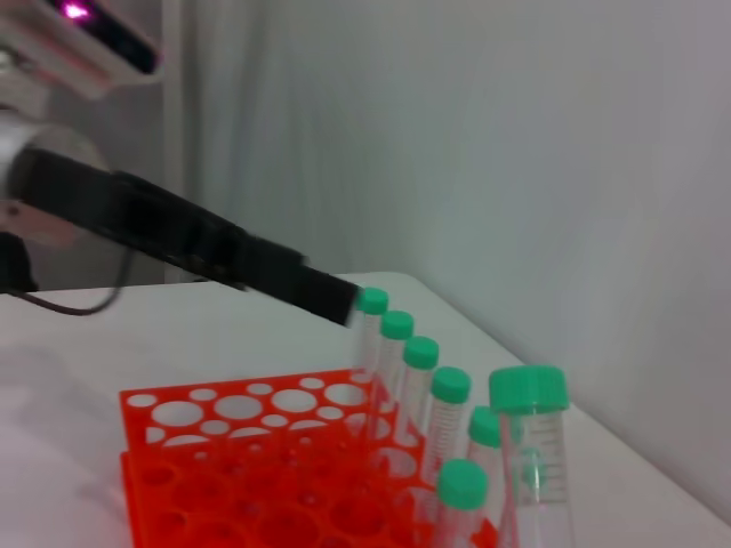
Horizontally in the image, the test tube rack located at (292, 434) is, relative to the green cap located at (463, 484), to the left.
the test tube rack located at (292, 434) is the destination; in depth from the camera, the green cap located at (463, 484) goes farther
